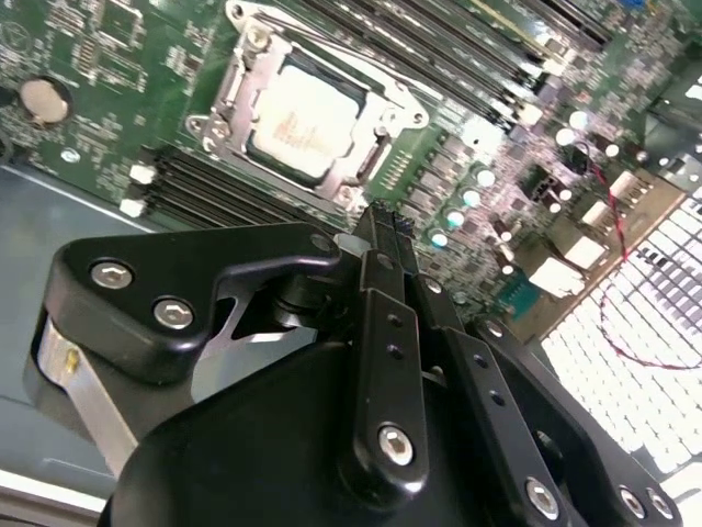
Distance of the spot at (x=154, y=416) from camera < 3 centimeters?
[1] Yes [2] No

2

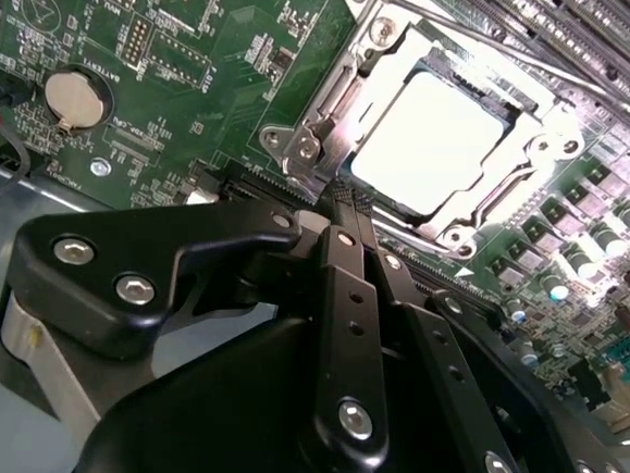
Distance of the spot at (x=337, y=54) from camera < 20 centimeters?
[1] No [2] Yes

2

